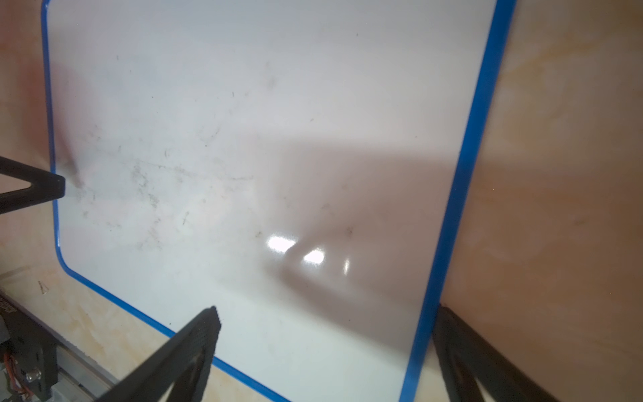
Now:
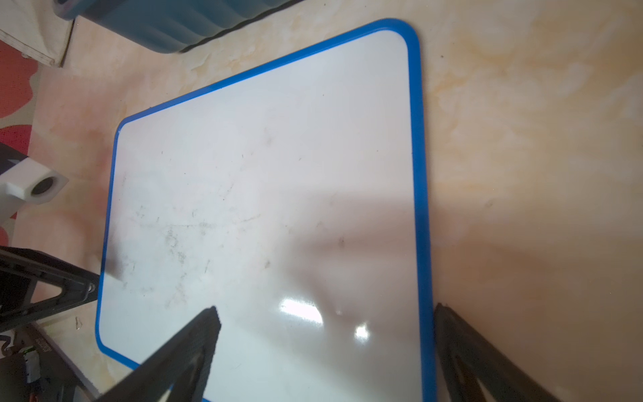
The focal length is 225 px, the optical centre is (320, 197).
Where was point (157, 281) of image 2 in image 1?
[125, 220]
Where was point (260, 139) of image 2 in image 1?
[259, 76]
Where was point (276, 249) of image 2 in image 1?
[270, 220]
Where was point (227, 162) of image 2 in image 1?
[211, 96]
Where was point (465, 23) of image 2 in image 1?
out of view
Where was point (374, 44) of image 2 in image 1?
out of view
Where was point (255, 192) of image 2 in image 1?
[248, 147]
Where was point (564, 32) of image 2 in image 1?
out of view
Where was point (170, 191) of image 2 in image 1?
[133, 116]
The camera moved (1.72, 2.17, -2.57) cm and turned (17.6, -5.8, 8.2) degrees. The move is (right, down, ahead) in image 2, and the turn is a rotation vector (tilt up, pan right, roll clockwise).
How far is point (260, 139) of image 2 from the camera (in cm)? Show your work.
Same point in image 1: (259, 76)
Lens distortion: small, but non-square pixels can throw off triangulation
Depth ≈ 15.8 cm
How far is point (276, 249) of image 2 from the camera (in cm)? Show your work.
Same point in image 1: (270, 220)
Lens distortion: small
With the camera's turn undone = (270, 220) rotated by (-17.6, 5.8, -8.2) degrees = (299, 299)
Parallax in y = 299 - 249 = 50 px
Pixels from centre = 299 - 197 = 102 px
Depth = (focal length × move down - pixels from centre × move ahead) / parallax = (225 × 2.17 - 102 × (-2.57)) / 50 = (488.25 - (-262.14)) / 50 = 750.39 / 50 = 15.0 cm
